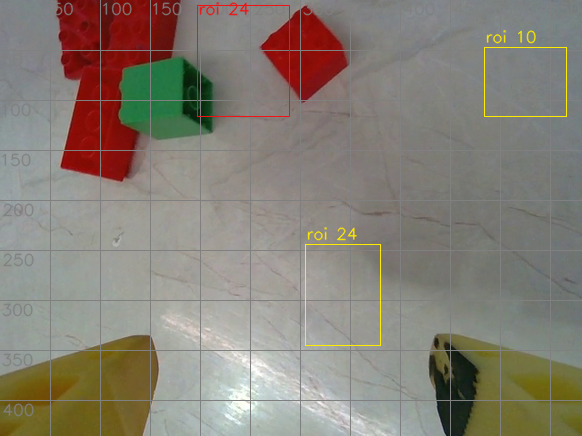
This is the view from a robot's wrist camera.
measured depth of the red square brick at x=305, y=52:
17.6 cm
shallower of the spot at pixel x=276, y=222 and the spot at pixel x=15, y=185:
The spot at pixel x=276, y=222
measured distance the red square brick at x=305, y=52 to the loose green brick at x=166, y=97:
7.4 cm
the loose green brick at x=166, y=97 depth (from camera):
18.5 cm
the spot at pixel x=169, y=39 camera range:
21.9 cm
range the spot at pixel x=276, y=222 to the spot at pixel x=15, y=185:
20.1 cm
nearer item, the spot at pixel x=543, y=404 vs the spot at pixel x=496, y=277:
The spot at pixel x=543, y=404
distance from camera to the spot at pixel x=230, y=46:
21.1 cm
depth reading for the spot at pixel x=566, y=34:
15.9 cm
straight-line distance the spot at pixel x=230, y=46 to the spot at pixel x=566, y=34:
16.8 cm
